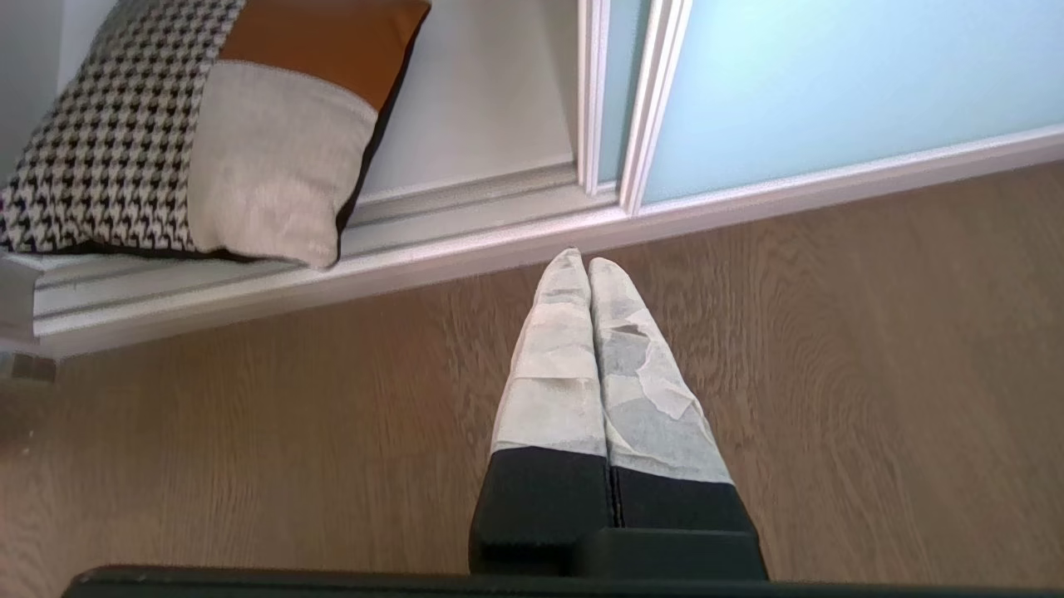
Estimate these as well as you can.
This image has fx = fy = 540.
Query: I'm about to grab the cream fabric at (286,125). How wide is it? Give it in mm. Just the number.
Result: 182
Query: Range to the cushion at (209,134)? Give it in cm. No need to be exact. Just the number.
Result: 58
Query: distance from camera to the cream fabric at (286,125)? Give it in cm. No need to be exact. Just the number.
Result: 58
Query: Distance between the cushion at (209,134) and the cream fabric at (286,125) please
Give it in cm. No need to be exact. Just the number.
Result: 9
